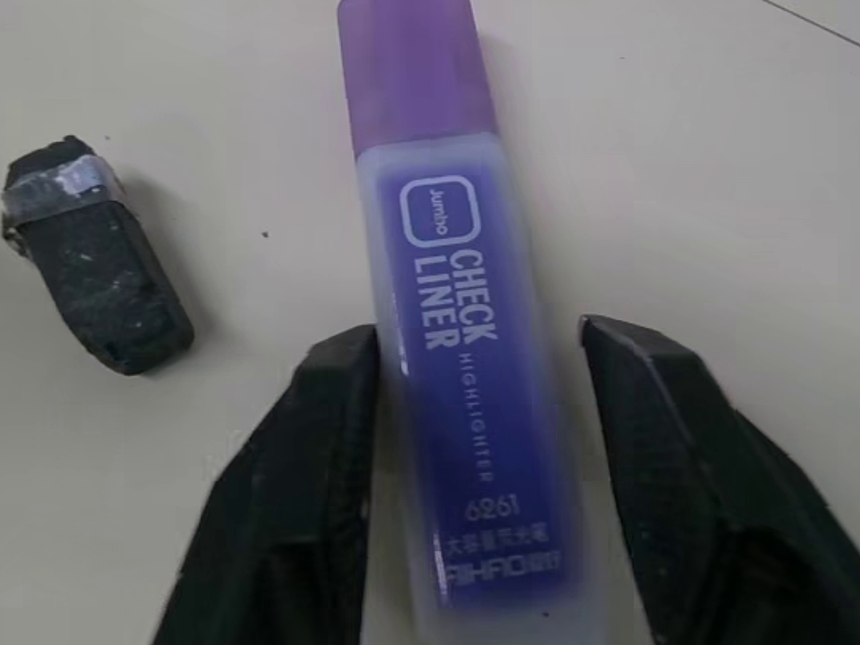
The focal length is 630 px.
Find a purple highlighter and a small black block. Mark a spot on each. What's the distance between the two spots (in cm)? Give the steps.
Purple highlighter: pixel (440, 261), depth ≈ 9.7 cm
Small black block: pixel (96, 279), depth ≈ 9.9 cm
Gap across the image ≈ 5.5 cm
Depth gap = 9.9 − 9.7 = 0.2 cm
Distance = √(gap across the image² + depth gap²) = √(5.5² + 0.2²) = 5.5 cm
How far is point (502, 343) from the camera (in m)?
0.093
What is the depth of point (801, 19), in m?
0.143
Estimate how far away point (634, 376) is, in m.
0.076
